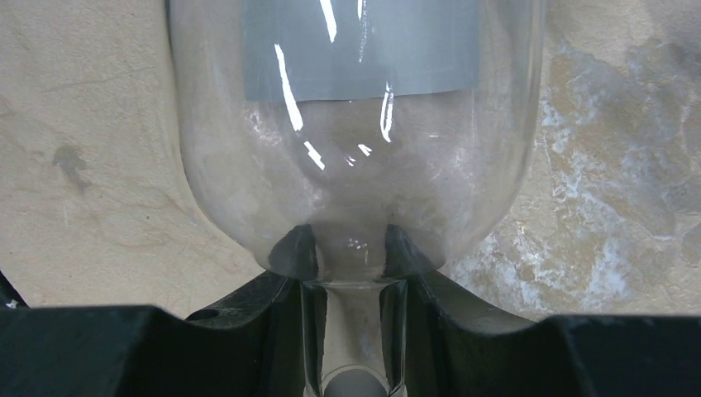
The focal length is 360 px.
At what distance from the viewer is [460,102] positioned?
0.141m

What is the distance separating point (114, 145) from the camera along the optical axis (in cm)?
15.9

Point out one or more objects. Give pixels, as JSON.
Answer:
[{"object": "clear wine bottle", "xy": [355, 165]}]

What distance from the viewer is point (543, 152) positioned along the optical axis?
13.9 cm

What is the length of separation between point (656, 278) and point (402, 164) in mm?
112

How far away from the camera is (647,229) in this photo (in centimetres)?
14.0

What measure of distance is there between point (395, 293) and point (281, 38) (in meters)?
0.109

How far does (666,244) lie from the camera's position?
0.140 meters

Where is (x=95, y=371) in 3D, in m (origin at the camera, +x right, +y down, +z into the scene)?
(-0.022, 0.014, 0.030)

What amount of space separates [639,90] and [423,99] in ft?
0.259

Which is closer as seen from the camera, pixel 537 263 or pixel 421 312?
pixel 421 312

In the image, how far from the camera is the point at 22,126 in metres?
0.163

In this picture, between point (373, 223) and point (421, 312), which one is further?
point (373, 223)

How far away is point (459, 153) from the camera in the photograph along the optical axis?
14.5 cm

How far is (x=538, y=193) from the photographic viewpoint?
0.142 m

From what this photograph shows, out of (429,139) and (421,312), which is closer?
(421,312)

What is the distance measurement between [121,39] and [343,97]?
9.9 centimetres

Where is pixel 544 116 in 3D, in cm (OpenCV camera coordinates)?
(7.2, -3.3, 13.7)
